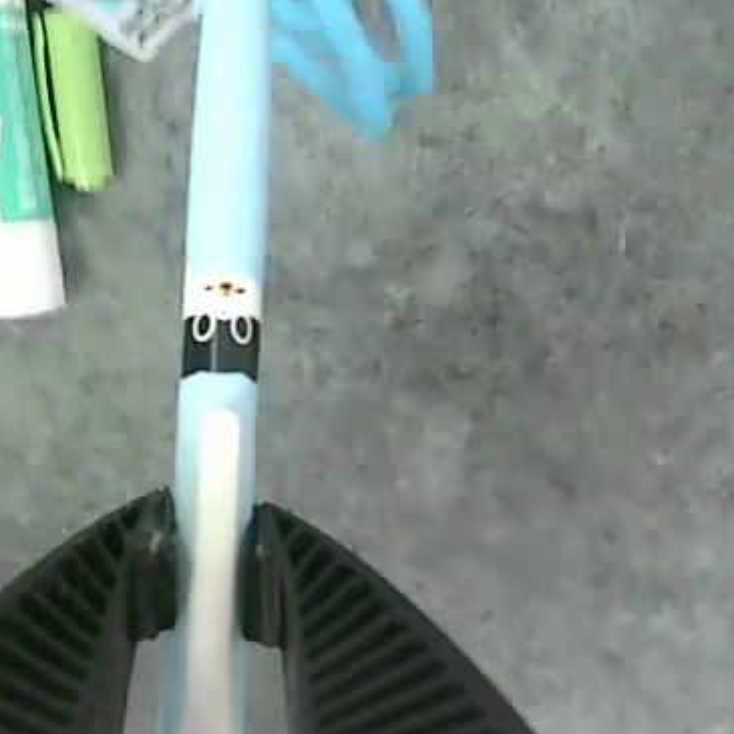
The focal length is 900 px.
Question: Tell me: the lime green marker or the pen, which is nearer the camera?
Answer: the pen

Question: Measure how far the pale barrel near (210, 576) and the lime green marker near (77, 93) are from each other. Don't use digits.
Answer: fourteen centimetres

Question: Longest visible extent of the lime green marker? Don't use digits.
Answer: four centimetres

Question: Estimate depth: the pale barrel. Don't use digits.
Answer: thirteen centimetres

